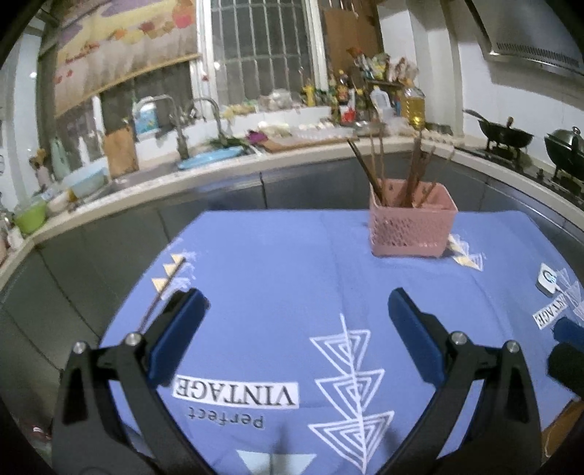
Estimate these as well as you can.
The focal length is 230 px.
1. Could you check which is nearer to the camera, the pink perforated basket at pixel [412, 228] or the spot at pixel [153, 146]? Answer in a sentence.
Checking the pink perforated basket at pixel [412, 228] against the spot at pixel [153, 146], the one with less depth is the pink perforated basket at pixel [412, 228].
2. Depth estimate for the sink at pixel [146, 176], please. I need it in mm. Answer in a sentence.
In camera coordinates, the sink at pixel [146, 176] has a depth of 813 mm.
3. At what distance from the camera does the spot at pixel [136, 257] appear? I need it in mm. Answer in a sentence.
Seen from the camera, the spot at pixel [136, 257] lies at a depth of 696 mm.
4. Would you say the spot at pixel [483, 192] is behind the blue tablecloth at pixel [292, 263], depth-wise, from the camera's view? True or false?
True
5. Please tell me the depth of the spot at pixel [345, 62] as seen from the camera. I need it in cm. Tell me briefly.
The depth of the spot at pixel [345, 62] is 114.5 cm.
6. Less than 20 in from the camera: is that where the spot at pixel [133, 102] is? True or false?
False
